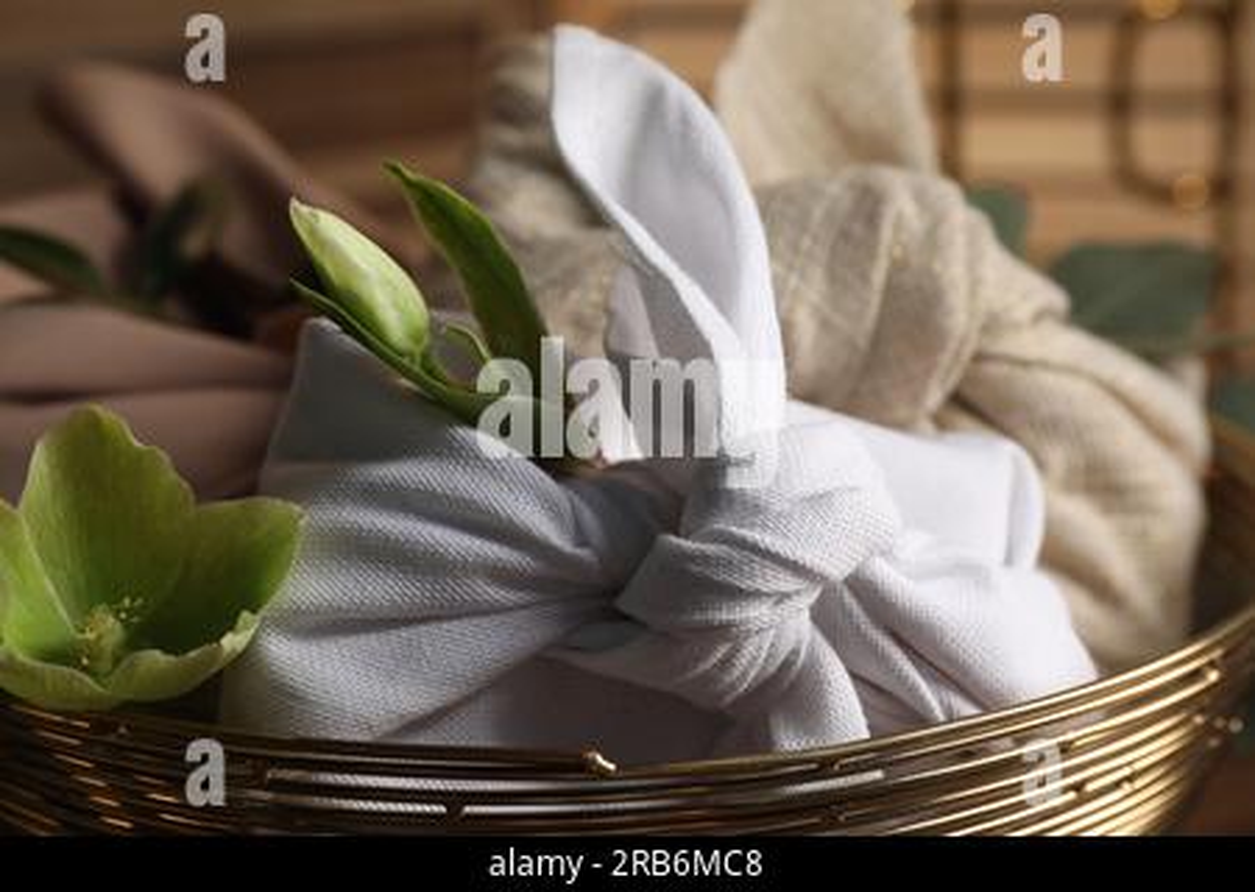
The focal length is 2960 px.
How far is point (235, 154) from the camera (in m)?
0.82
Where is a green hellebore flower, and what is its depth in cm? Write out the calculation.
Position in the image: (363, 280)
Opposite edges: (291, 202), (425, 347)
Span in the image = sqrt((425 - 291)^2 + (347 - 202)^2) = 197 px
Actual span: about 3.9 cm
Distance from the camera = focal length * actual span / span in the image = 2960 * 3.9 / 197 = 58.6 cm
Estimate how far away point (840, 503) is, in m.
0.57
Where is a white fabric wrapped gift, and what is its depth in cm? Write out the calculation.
Position in the image: (651, 547)
Opposite edges: (266, 489), (1036, 522)
Span in the image = sqrt((1036 - 266)^2 + (522 - 489)^2) = 771 px
Actual span: about 15.2 cm
Distance from the camera = focal length * actual span / span in the image = 2960 * 15.2 / 771 = 58.4 cm
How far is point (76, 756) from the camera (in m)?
0.58
